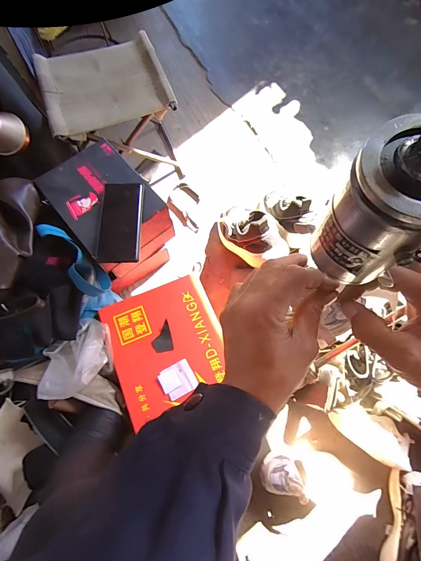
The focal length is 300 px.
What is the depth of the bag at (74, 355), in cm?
56.5
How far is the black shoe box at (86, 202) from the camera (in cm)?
61.8
